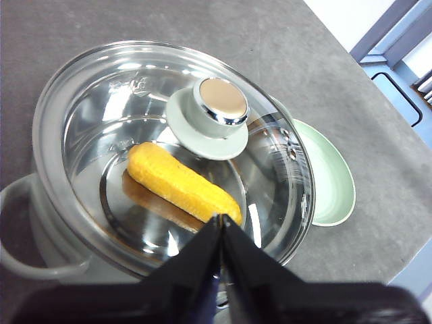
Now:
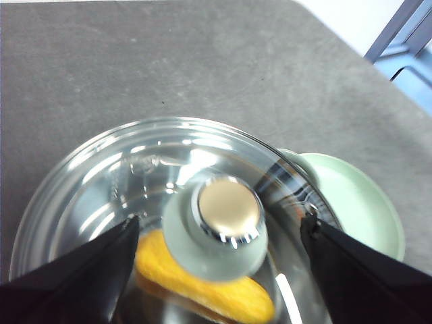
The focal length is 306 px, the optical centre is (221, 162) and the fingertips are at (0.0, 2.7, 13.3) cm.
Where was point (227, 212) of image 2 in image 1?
[221, 101]
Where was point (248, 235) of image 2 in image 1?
[236, 120]
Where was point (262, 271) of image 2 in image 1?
[233, 190]
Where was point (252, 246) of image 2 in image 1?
[235, 136]
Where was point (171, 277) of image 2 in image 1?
[158, 177]
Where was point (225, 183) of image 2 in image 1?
[221, 82]
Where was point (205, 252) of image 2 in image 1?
[198, 133]
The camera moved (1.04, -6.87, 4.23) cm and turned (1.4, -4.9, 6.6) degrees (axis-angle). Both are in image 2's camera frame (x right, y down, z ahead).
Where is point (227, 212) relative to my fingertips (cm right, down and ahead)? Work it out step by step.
Match in image 1: (221, 101)
Lens distortion: small
Without the rotation = (221, 101) rotated by (-1.4, 4.9, -6.6) degrees = (241, 107)
Shift in y = 107 - 212 = -105 px
Pixels from centre = 107 - 162 = -55 px
Depth = (focal length * move down - pixels from centre * move ahead) / shift = (306 * (-6.87) - (-55) * 4.23) / (-105) = (-2102.22 - (-232.65)) / (-105) = -1869.57 / (-105) = 17.8 cm
Right of the camera = (x - centre x) * depth / focal length = (227 - 221) * 17.8 / 306 = 0.3 cm
Down from the camera = (y - centre y) * depth / focal length = (212 - 162) * 17.8 / 306 = 2.9 cm
Offset = (right, down, depth) - fingertips = (0.3, 2.9, 17.8) - (0.0, 2.7, 13.3) = (0.3, 0.2, 4.5) cm
Would the fingertips close on that exact spot? no
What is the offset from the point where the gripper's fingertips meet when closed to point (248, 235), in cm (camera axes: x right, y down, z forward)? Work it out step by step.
Match in image 1: (236, 120)
Lens distortion: small
Without the rotation = (236, 120) rotated by (-1.4, 4.9, -6.6) degrees = (258, 124)
Shift in y = 124 - 235 = -111 px
Pixels from centre = 124 - 162 = -38 px
Depth = (focal length * move down - pixels from centre * move ahead) / shift = (306 * (-6.87) - (-38) * 4.23) / (-111) = (-2102.22 - (-160.74)) / (-111) = -1941.48 / (-111) = 17.5 cm
Right of the camera = (x - centre x) * depth / focal length = (248 - 221) * 17.5 / 306 = 1.5 cm
Down from the camera = (y - centre y) * depth / focal length = (235 - 162) * 17.5 / 306 = 4.2 cm
Offset = (right, down, depth) - fingertips = (1.5, 4.2, 17.5) - (0.0, 2.7, 13.3) = (1.5, 1.5, 4.2) cm
Would the fingertips close on that exact spot? no
